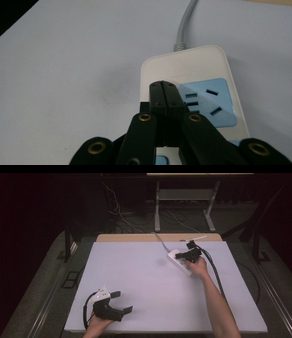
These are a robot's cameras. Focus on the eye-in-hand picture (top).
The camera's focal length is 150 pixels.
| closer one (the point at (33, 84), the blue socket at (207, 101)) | blue socket at (207, 101) |
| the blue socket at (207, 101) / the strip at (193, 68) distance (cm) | 2.8 |
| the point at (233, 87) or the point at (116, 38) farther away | point at (116, 38) |
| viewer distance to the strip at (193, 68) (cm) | 11.6 |
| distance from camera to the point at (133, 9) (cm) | 22.6 |
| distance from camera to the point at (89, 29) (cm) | 24.5 |
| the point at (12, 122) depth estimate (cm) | 21.1 |
